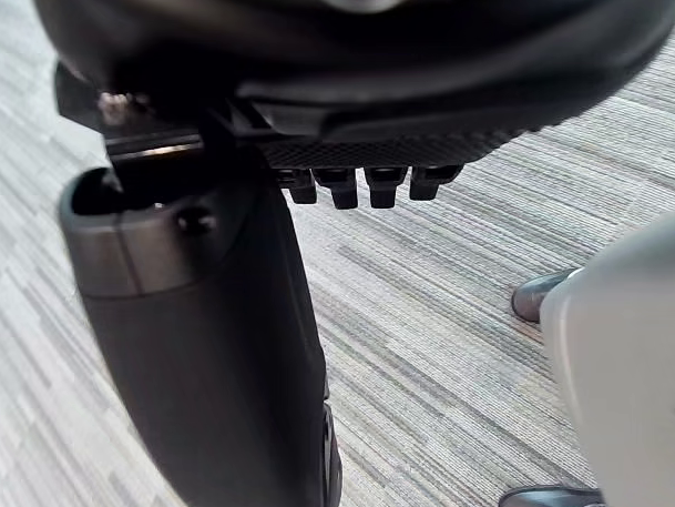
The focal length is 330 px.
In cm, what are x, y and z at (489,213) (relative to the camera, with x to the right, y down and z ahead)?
(27.4, -7.1, 59.2)

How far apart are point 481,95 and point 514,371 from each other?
0.597 metres

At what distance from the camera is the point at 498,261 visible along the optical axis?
0.571 metres

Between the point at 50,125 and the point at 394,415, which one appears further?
the point at 50,125

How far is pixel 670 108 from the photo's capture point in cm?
51.7

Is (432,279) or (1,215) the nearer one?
(432,279)

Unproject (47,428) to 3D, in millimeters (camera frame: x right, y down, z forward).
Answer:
(-800, 483, 926)

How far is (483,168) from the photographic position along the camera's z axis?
61.1 centimetres

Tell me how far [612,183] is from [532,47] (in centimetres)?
65.7

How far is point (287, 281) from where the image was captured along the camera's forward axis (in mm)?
61

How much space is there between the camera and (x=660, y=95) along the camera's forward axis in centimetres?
52.6

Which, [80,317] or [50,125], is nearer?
[80,317]

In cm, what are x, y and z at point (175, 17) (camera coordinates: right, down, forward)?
(-1.8, -2.7, 3.8)

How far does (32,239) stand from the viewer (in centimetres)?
110.2

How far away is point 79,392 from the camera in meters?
0.904

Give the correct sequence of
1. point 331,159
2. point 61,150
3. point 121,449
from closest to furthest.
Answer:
point 331,159
point 121,449
point 61,150

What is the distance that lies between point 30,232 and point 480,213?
1368 millimetres

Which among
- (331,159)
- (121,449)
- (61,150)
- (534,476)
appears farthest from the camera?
(61,150)

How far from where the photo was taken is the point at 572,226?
54.0 centimetres

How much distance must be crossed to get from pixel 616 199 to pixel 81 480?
1.332m

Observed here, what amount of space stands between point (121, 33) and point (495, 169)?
0.658 metres

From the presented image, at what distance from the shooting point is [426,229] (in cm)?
62.8

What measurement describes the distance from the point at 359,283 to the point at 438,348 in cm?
18.7
